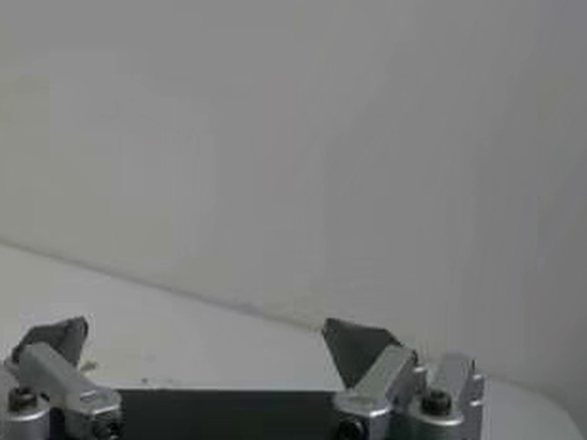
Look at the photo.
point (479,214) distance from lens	50 cm
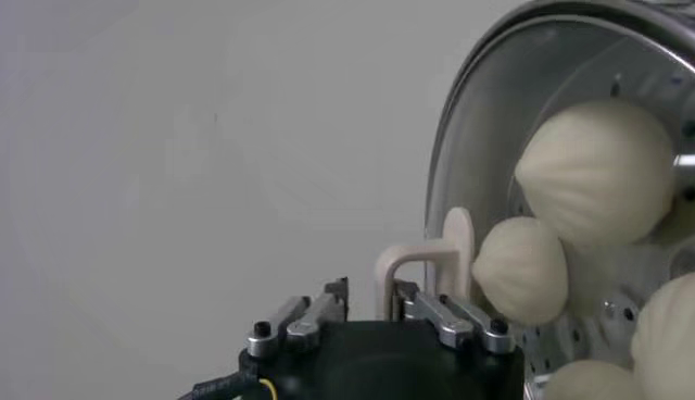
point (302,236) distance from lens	49 cm
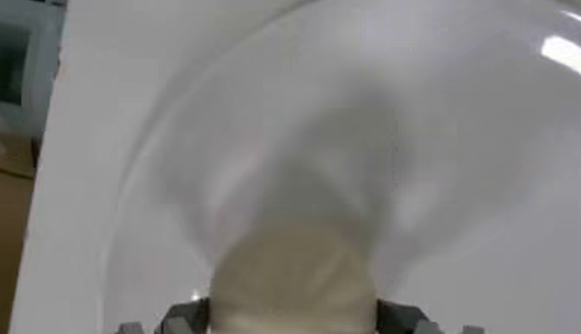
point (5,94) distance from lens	78 cm
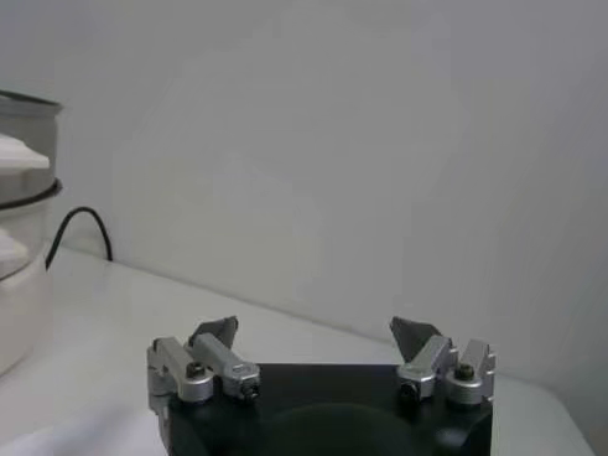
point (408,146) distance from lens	46 cm
